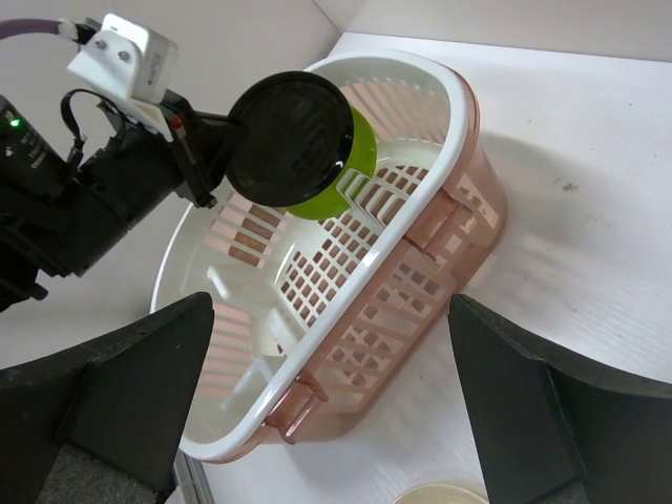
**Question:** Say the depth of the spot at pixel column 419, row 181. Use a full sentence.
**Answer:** In camera coordinates, the spot at pixel column 419, row 181 has a depth of 51.2 centimetres.

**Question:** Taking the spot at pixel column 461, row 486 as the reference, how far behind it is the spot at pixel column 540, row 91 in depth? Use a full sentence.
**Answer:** In this image, the spot at pixel column 540, row 91 is behind the spot at pixel column 461, row 486 by roughly 11.0 centimetres.

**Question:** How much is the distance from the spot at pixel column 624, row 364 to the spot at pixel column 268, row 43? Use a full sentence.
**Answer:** Taking depth into account, the spot at pixel column 624, row 364 and the spot at pixel column 268, row 43 are 74.1 centimetres apart.

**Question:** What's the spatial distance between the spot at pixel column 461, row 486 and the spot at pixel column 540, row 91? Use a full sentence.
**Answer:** Measured point to point, the spot at pixel column 461, row 486 and the spot at pixel column 540, row 91 are 41.7 centimetres apart.

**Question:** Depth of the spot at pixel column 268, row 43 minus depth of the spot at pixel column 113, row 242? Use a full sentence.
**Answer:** The spot at pixel column 268, row 43 is more remote from the camera than the spot at pixel column 113, row 242 by 46.2 centimetres.

